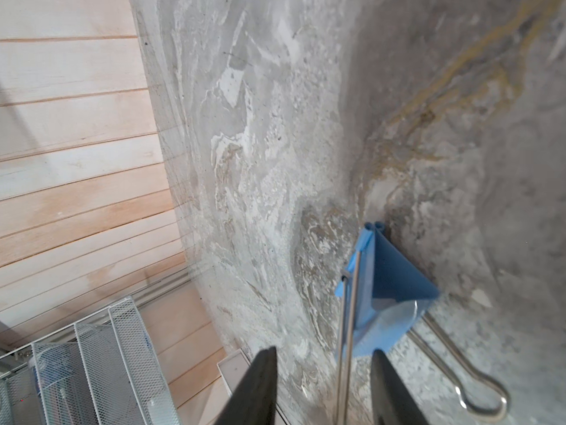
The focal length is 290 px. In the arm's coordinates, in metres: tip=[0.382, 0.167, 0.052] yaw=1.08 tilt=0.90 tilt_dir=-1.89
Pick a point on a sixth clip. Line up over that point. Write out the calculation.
Sixth clip: at (392, 275)
Spot straight below the gripper: (364, 331)
Offset right in the image ≈ -0.001 m
Offset up in the image ≈ 0.019 m
Image right, in the arm's axes = (cos(yaw), sin(yaw)) = (cos(1.08), sin(1.08)) = (0.471, 0.882)
Image up, in the arm's axes = (-sin(yaw), cos(yaw)) = (-0.882, 0.471)
Move = offset right · image right + offset up · image up = -0.001 · (0.471, 0.882) + 0.019 · (-0.882, 0.471) = (-0.017, 0.008) m
Goal = tip + move = (0.382, 0.167) + (-0.017, 0.008) = (0.365, 0.175) m
Length of the move = √((-0.017)² + 0.008²) = 0.019 m
Lined up to begin with (within 0.02 m)? 0.019 < 0.02, so yes
